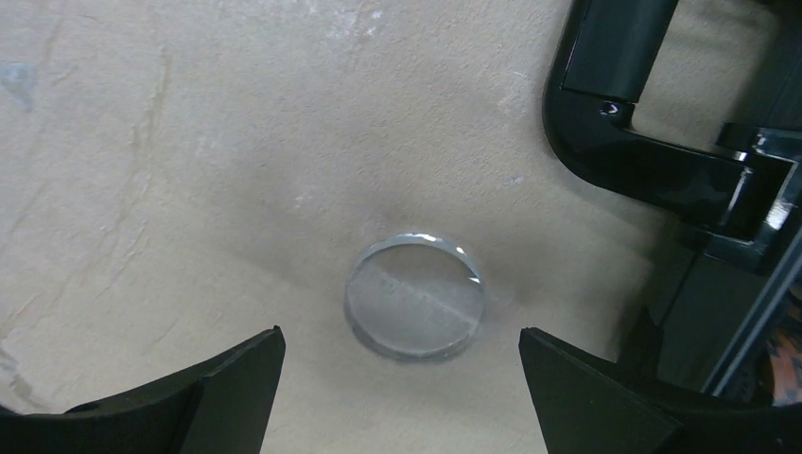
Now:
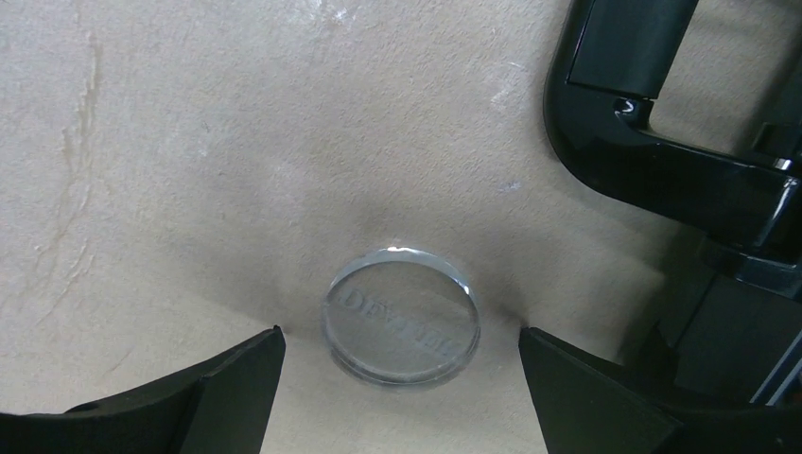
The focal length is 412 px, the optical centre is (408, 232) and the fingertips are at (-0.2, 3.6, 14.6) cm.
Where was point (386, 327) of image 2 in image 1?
[402, 305]
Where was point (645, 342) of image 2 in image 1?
[635, 325]
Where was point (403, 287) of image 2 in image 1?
[418, 268]
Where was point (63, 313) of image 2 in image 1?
[119, 288]
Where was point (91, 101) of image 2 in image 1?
[158, 102]
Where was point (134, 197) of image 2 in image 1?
[188, 185]
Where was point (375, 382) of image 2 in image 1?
[391, 358]
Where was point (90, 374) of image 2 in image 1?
[137, 344]
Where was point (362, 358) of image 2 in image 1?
[380, 335]
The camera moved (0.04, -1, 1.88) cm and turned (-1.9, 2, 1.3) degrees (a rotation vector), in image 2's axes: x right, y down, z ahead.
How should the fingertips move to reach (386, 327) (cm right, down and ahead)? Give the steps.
In image 1: (402, 305)
Lens distortion: small
Without the rotation = (402, 305) rotated by (1.9, -2, -1.3) degrees = (389, 291)
Shift in y = 291 − 327 = -36 px
Pixels from centre = 291 − 232 = 59 px
Depth = (focal length × move down − pixels from centre × move ahead) ÷ shift = (412 × (-1) − 59 × 1.88) ÷ (-36) = (-412 − 110.92) ÷ (-36) = -522.92 ÷ (-36) = 14.5 cm
Right of the camera = (x − centre x) × depth ÷ focal length = (386 − 408) × 14.5 ÷ 412 = -0.8 cm
Down from the camera = (y − centre y) × depth ÷ focal length = (327 − 232) × 14.5 ÷ 412 = 3.3 cm
Offset = (right, down, depth) − fingertips = (-0.8, 3.3, 14.5) − (-0.2, 3.6, 14.6) = (-0.6, -0.3, -0.1) cm
Between the fingers? yes
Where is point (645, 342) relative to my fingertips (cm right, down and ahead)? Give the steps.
In image 1: (635, 325)
Lens distortion: small
Without the rotation = (635, 325) rotated by (1.9, -2, -1.3) degrees = (617, 304)
Shift in y = 304 − 342 = -38 px
Pixels from centre = 304 − 232 = 72 px
Depth = (focal length × move down − pixels from centre × move ahead) ÷ shift = (412 × (-1) − 72 × 1.88) ÷ (-38) = (-412 − 135.36) ÷ (-38) = -547.36 ÷ (-38) = 14.4 cm
Right of the camera = (x − centre x) × depth ÷ focal length = (645 − 408) × 14.4 ÷ 412 = 8.3 cm
Down from the camera = (y − centre y) × depth ÷ focal length = (342 − 232) × 14.4 ÷ 412 = 3.8 cm
Offset = (right, down, depth) − fingertips = (8.3, 3.8, 14.4) − (-0.2, 3.6, 14.6) = (8.5, 0.2, -0.2) cm
Between the fingers? no
